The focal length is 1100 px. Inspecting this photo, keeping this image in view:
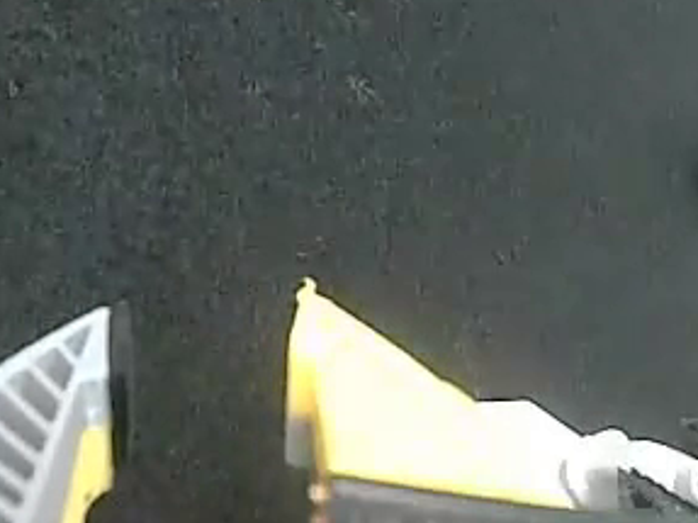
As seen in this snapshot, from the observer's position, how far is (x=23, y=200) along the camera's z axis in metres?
0.18

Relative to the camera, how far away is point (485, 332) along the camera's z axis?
0.25m

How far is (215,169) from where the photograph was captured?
20.9cm

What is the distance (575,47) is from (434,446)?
0.21 m

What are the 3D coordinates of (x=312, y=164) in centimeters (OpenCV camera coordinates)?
(-0.7, -2.0, 22.7)

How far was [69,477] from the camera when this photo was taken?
0.10m

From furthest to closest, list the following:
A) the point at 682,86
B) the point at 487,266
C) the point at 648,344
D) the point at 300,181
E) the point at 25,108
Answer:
the point at 682,86 > the point at 648,344 > the point at 487,266 > the point at 300,181 > the point at 25,108

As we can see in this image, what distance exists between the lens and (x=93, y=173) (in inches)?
7.48

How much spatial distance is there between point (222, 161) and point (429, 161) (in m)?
0.06

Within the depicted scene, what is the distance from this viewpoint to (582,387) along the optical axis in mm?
270

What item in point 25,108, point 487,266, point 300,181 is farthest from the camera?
point 487,266

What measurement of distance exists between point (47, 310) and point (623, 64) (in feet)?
0.64

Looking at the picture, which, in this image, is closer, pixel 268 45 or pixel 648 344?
pixel 268 45

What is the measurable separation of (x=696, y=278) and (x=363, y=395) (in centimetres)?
21.5

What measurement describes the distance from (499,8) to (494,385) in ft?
0.32

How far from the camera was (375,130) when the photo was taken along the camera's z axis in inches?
9.52

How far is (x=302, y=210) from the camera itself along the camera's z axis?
0.727 feet

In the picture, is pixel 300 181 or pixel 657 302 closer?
pixel 300 181

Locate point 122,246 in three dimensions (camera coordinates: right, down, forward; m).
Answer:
(-0.039, -0.002, 0.191)

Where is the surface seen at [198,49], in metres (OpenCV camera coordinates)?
(-0.029, -0.041, 0.212)

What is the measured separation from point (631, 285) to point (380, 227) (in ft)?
0.28

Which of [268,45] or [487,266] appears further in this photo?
[487,266]

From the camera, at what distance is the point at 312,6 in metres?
0.24
